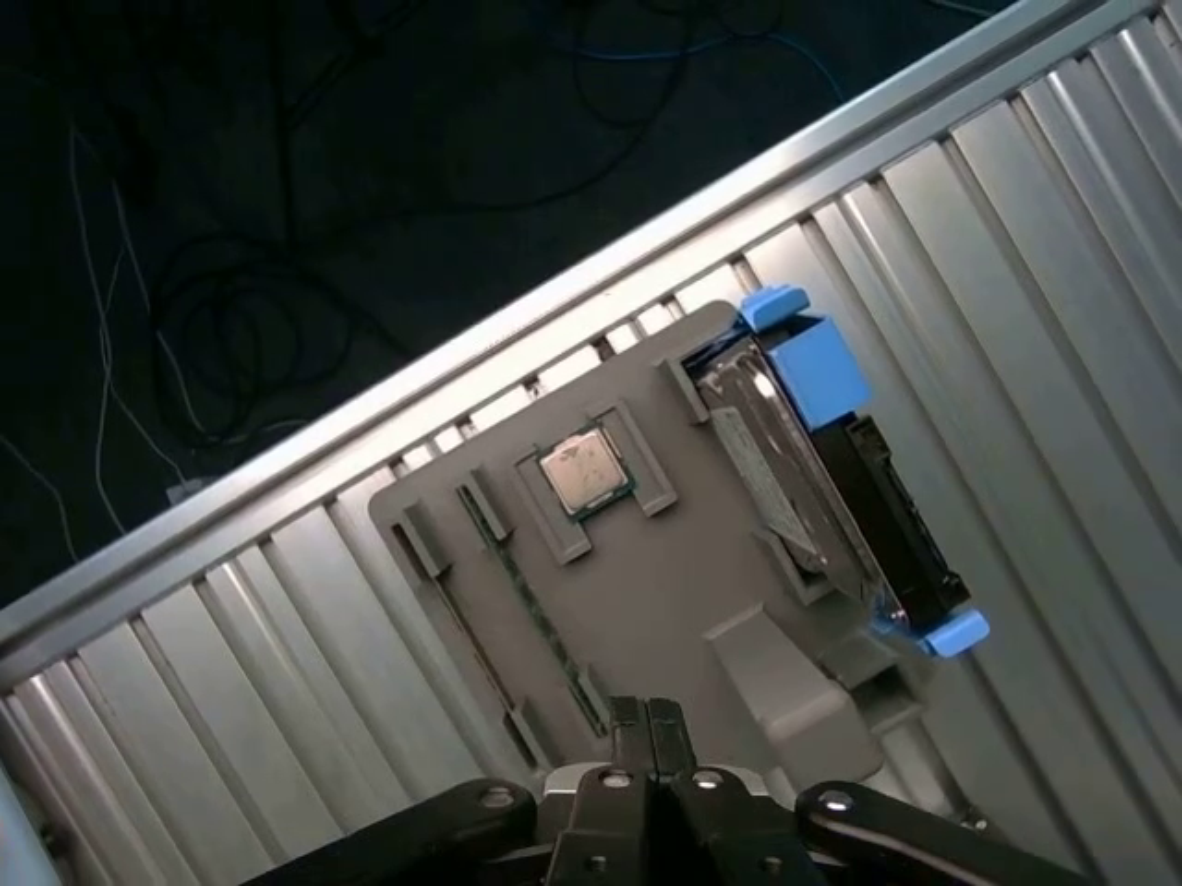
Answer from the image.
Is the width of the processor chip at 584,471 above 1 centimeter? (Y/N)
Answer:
Y
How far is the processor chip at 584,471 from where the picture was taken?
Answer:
34.6 centimeters
